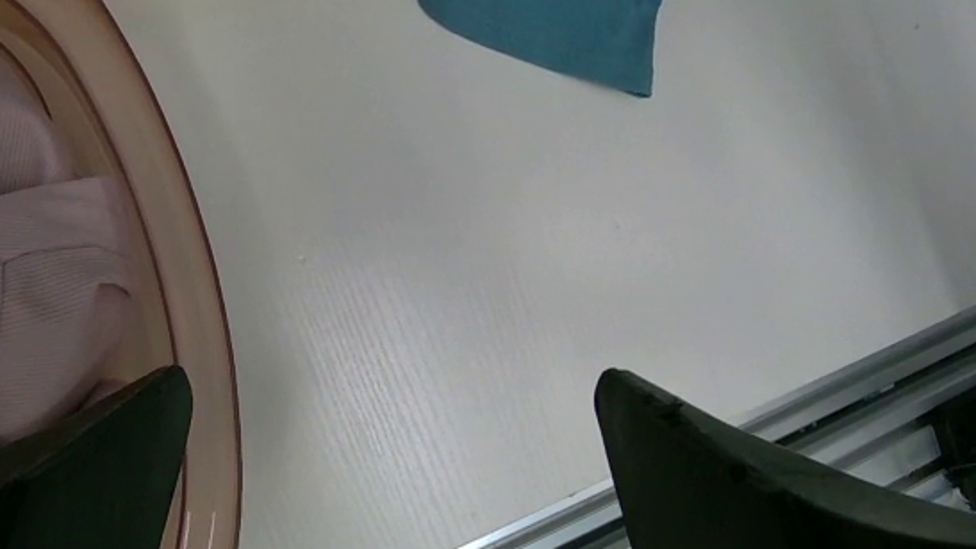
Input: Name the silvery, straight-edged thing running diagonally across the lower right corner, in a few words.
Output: a metal rail or frame
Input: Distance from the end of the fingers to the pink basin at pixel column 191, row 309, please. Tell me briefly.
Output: That's about 0.106 m.
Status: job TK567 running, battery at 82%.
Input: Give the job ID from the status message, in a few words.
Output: TK567
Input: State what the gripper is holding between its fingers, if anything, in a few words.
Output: nothing
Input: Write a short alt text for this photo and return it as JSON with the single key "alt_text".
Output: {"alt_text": "A pale tabletop seen between two dark gripper fingers, with pink fabric in a rounded container at the left and a piece of teal cloth at the top."}
